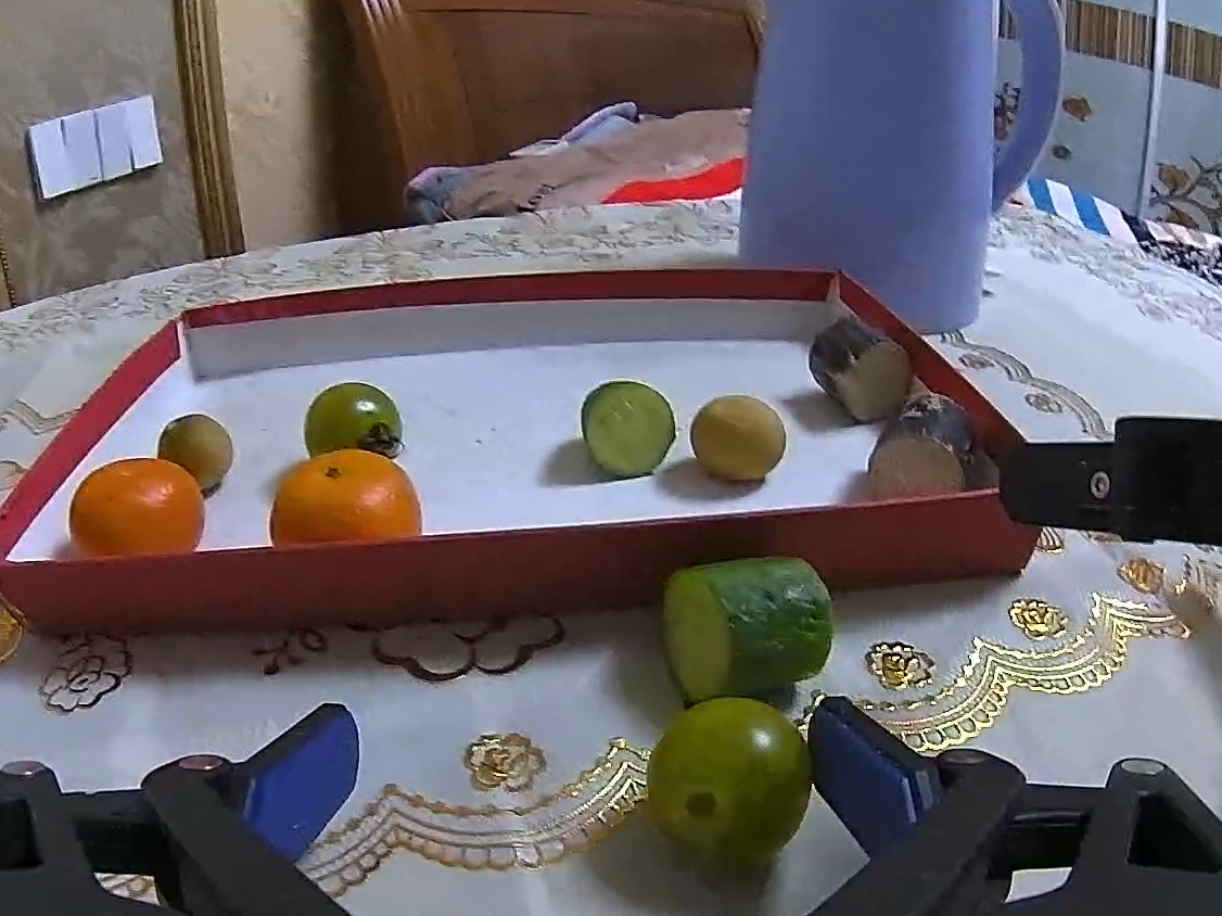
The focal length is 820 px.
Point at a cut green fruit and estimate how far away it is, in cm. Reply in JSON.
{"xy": [745, 628], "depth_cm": 17.9}
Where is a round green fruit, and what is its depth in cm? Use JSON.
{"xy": [727, 775], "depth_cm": 13.3}
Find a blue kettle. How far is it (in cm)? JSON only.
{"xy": [877, 173], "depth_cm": 37.1}
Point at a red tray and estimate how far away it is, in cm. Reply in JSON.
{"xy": [492, 368], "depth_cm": 35.0}
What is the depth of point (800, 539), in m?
0.208
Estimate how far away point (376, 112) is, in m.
1.063
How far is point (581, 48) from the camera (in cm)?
146.4
